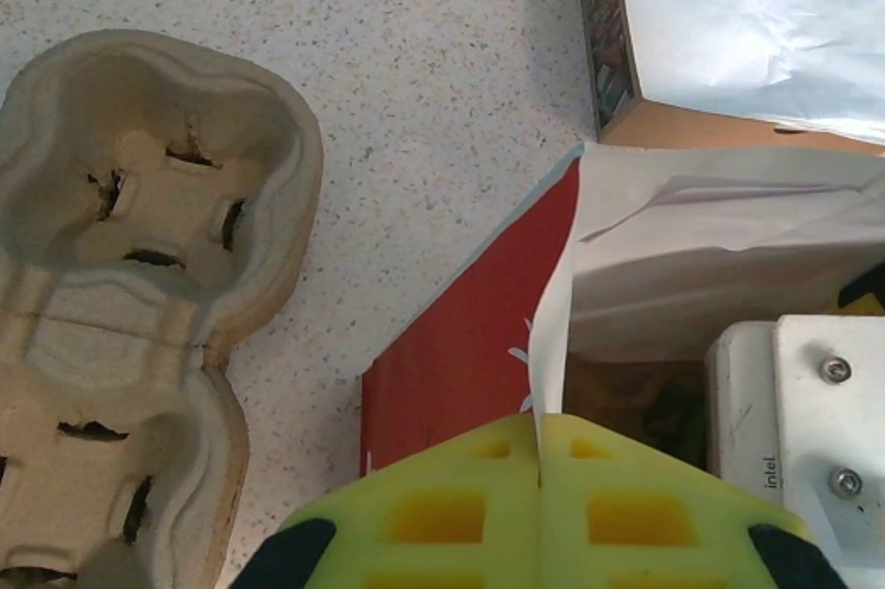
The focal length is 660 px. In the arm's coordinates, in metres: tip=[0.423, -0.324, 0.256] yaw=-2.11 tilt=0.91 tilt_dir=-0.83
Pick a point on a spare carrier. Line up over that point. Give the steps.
Spare carrier: at (127, 295)
Where the gripper would land: (365, 468)
Offset right in the picture ≈ -0.090 m
Offset up in the picture ≈ 0.050 m
Picture right, in the arm's axes = (cos(yaw), sin(yaw)) = (cos(-2.11), sin(-2.11)) = (-0.513, -0.858)
Picture up, in the arm's axes = (-sin(yaw), cos(yaw)) = (0.858, -0.513)
Move = offset right × picture right + offset up × picture up = -0.090 × (-0.513, -0.858) + 0.050 × (0.858, -0.513) = (0.089, 0.052) m
New position = tip + move = (0.423, -0.324) + (0.089, 0.052) = (0.512, -0.272) m
Distance to move = √(0.089² + 0.052²) = 0.103 m
Lined up before the move (within 0.02 m)? 0.103 ≥ 0.02, so no
